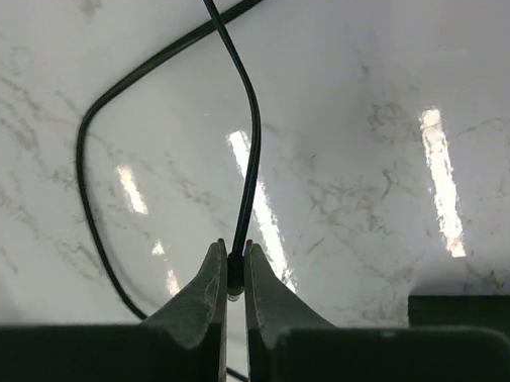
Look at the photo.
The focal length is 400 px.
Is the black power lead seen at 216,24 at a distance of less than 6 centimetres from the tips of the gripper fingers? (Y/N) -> N
